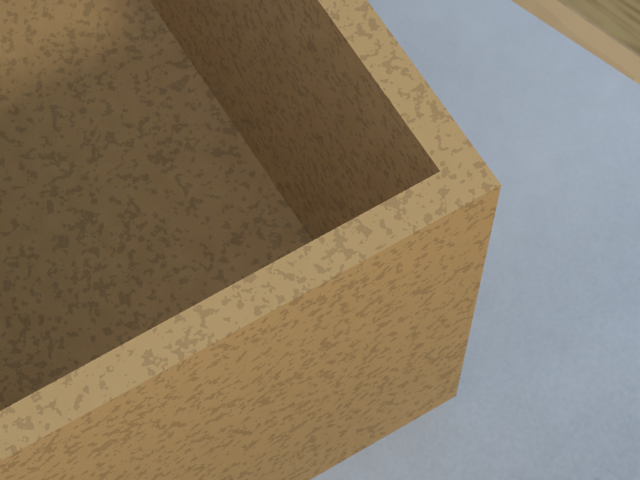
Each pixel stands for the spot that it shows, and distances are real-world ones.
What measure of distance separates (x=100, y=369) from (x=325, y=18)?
97 millimetres

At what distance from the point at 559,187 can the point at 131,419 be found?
0.185 meters

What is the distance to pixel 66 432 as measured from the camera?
1.485ft

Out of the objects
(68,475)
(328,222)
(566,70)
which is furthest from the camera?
(566,70)

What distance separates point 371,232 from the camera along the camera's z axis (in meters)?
0.469

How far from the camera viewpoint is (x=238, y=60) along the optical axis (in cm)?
57.7

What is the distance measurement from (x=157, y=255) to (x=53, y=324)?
3.3 cm

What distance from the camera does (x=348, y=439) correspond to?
56.2 cm

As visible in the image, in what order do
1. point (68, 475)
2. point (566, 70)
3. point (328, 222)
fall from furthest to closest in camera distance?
point (566, 70), point (328, 222), point (68, 475)

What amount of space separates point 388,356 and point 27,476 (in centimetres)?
10.3

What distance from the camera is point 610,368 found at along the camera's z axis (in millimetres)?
588

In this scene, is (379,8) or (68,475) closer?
(68,475)

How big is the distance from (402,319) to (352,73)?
0.058 metres

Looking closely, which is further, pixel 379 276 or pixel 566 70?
pixel 566 70

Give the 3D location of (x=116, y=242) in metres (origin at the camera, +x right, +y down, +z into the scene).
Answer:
(-0.054, 0.001, 0.597)

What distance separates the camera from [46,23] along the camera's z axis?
0.625 meters

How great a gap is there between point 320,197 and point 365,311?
0.083 meters

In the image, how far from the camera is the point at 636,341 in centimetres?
59.1

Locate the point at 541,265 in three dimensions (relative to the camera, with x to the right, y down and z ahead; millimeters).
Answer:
(59, 7, 600)

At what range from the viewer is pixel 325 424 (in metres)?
0.542

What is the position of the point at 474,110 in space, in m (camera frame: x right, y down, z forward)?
(0.043, -0.036, 0.620)

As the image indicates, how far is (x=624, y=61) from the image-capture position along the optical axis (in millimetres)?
629

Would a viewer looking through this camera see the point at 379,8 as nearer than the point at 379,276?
No
